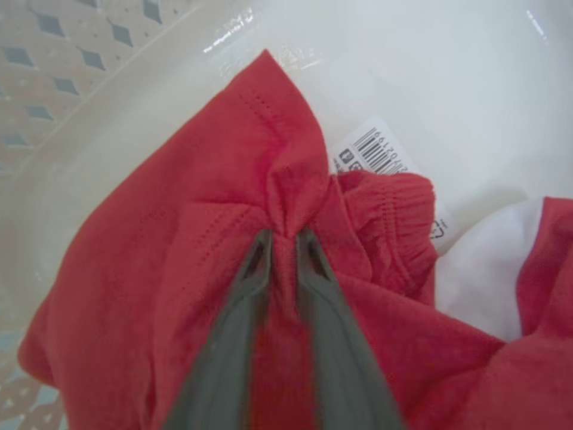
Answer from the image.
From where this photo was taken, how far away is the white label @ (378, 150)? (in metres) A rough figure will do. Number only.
0.13
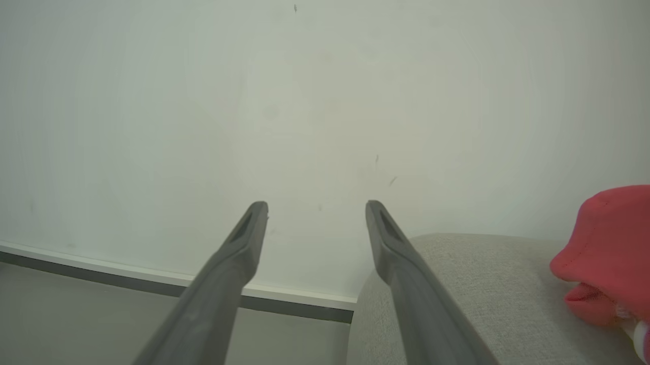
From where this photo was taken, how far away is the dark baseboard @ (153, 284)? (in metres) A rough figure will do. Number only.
0.56
